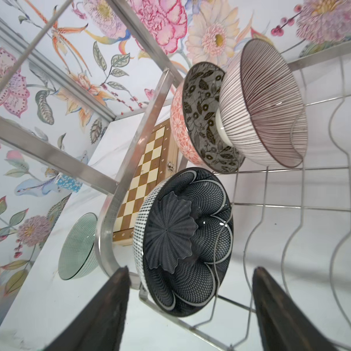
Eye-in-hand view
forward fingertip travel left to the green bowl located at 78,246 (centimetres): 24
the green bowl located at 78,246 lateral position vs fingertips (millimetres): left: 226
